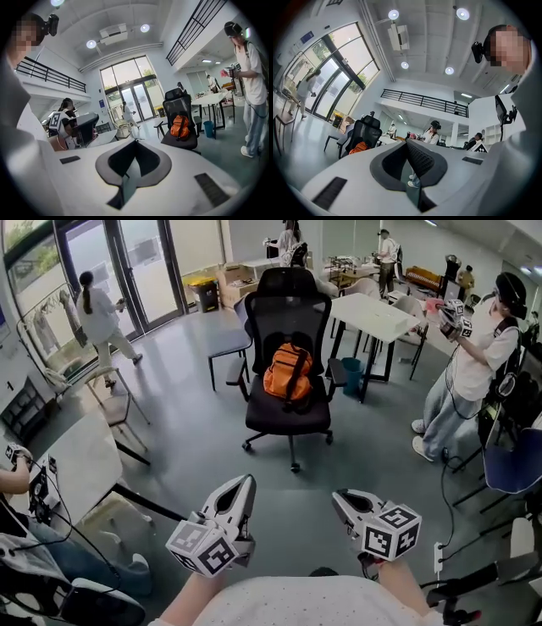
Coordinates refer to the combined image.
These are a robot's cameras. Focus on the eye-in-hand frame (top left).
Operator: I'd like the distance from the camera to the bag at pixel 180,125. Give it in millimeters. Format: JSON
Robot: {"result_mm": 855}
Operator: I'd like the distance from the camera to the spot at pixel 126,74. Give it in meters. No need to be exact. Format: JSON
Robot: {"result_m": 4.05}
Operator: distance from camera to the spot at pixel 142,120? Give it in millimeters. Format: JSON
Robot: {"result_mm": 3994}
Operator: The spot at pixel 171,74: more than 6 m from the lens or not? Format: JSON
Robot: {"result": false}
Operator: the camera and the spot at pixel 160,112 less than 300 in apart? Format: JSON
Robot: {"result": true}
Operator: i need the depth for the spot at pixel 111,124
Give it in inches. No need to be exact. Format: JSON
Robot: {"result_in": 146}
